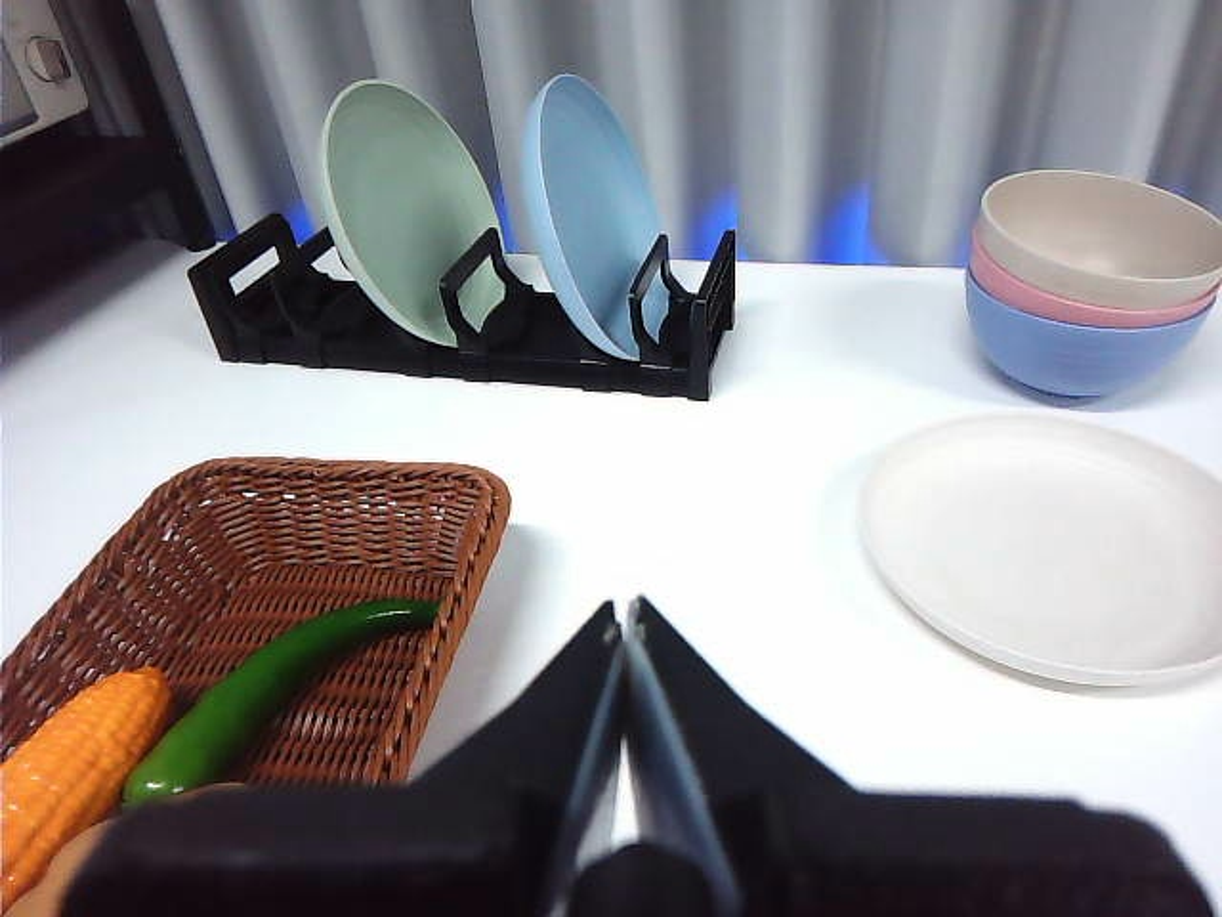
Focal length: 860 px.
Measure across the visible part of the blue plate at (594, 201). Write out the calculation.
Real size ≈ 18.6 cm
Opposite edges: (568, 75), (620, 355)
Size in the image = √((620 − 568)² + (355 − 75)²) = 285 px
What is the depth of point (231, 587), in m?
0.471
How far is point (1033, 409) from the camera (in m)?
0.583
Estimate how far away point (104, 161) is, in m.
0.782
